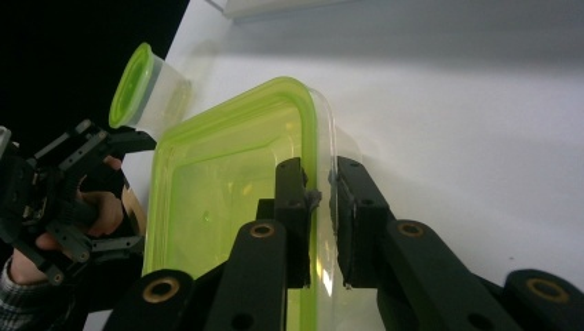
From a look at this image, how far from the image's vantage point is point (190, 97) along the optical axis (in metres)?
0.355

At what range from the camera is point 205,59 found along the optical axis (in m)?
0.355

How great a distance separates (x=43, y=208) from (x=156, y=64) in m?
0.175

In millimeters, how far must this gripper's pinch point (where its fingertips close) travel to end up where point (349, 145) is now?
63

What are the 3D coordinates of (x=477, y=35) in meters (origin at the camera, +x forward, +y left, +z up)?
(0.133, -0.083, 0.058)

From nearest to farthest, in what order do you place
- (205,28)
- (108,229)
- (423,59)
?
1. (423,59)
2. (108,229)
3. (205,28)

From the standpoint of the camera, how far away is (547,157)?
0.105 metres

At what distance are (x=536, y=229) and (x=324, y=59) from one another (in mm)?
151

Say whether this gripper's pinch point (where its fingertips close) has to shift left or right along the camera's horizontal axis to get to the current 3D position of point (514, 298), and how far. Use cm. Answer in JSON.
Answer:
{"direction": "right", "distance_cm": 3.2}

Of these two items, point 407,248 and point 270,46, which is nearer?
point 407,248

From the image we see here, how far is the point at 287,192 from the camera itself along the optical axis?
0.279 feet

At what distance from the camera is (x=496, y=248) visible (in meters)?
0.108

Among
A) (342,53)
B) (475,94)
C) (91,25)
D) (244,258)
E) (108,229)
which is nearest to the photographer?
(244,258)

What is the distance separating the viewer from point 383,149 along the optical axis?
6.00 inches

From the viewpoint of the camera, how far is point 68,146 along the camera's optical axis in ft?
0.872

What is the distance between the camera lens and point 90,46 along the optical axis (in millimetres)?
957

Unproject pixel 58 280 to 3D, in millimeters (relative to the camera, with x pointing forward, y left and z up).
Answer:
(227, 178, -88)

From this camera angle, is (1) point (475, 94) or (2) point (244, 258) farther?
(1) point (475, 94)

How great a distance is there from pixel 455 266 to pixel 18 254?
0.351m

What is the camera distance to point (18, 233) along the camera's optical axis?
23.5 centimetres

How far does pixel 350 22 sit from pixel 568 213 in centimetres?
15.4

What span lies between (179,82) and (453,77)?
11.88 inches

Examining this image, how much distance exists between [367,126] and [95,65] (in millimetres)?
1115

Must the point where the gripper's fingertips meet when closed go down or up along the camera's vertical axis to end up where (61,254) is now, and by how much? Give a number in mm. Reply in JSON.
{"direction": "down", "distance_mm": 65}

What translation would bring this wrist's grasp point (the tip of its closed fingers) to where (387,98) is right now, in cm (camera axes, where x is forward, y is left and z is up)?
(4.6, -4.2, 4.2)

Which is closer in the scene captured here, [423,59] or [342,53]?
[423,59]

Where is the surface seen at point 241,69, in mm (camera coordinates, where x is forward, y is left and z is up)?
(285, 47, 91)
